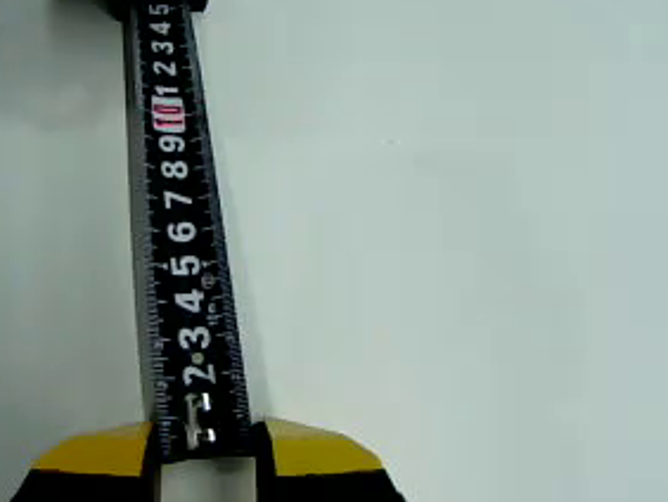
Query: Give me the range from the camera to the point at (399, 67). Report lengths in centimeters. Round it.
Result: 18
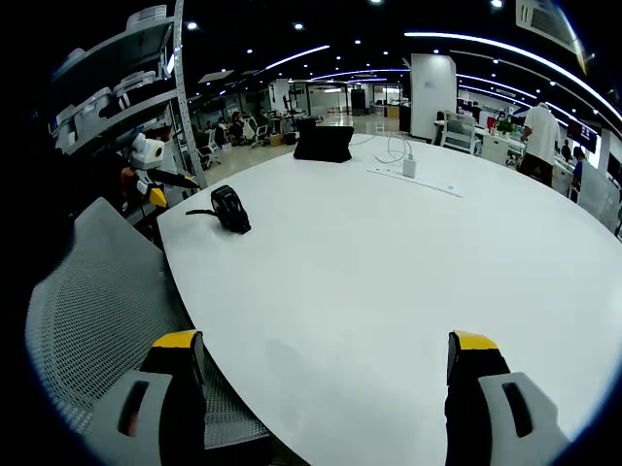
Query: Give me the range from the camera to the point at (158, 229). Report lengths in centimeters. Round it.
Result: 48
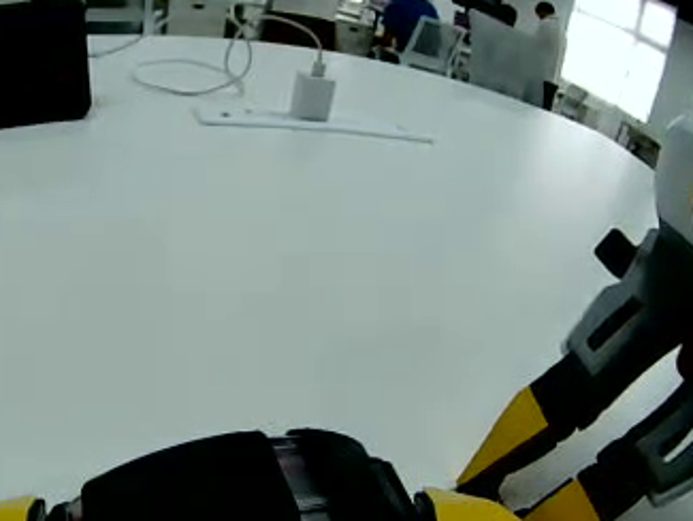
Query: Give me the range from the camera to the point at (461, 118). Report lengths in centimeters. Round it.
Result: 79
